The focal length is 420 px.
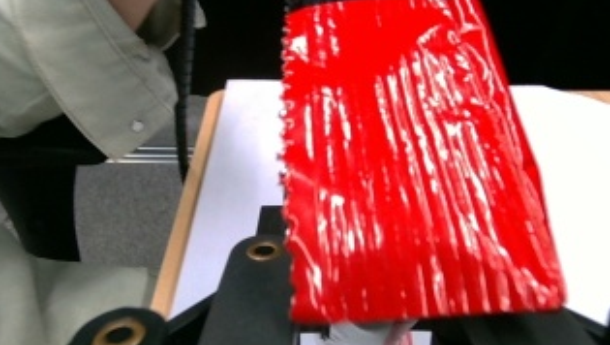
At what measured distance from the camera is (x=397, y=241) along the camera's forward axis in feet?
0.20

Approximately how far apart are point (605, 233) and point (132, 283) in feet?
1.35

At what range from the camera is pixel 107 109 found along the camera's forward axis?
1.024ft

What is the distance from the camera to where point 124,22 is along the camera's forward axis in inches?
11.31

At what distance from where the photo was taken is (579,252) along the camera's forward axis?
1.081 ft

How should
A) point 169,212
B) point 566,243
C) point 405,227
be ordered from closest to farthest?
1. point 405,227
2. point 566,243
3. point 169,212

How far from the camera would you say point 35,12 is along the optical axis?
0.27m

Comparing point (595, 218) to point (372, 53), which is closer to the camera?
point (372, 53)

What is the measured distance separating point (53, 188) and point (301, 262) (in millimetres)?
463

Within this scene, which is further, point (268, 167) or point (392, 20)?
point (268, 167)

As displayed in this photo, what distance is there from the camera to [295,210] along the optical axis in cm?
6.5

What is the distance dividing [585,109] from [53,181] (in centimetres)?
59.9

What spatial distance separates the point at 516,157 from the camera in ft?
0.21

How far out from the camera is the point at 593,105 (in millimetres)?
493

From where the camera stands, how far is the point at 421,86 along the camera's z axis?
0.07 m

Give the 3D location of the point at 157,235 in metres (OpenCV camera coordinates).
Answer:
(-0.408, 0.173, 1.183)

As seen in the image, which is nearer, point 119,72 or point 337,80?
point 337,80

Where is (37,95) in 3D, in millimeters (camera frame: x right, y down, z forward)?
(-209, -60, 328)

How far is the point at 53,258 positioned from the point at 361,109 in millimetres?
537

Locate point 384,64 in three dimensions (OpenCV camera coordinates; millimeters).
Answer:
(14, -18, 71)

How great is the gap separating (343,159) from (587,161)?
1.455ft

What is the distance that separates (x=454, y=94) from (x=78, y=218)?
1.35m

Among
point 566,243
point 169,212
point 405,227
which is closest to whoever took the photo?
point 405,227
